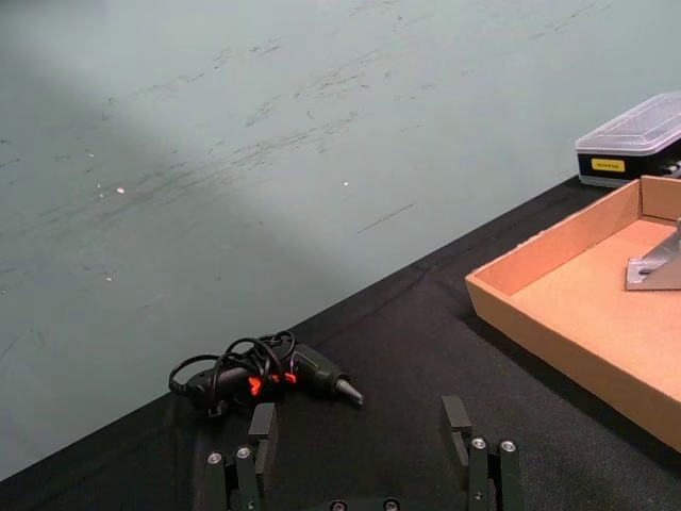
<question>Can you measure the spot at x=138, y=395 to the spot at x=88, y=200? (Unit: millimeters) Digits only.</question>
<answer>330</answer>
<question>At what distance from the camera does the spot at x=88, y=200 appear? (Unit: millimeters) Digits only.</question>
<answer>590</answer>
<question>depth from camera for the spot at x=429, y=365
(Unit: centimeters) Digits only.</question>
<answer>31.9</answer>
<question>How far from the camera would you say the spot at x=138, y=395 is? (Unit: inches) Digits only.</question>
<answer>27.3</answer>
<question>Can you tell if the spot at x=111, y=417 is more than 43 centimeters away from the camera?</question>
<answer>yes</answer>
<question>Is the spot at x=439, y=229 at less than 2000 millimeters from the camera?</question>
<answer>yes</answer>
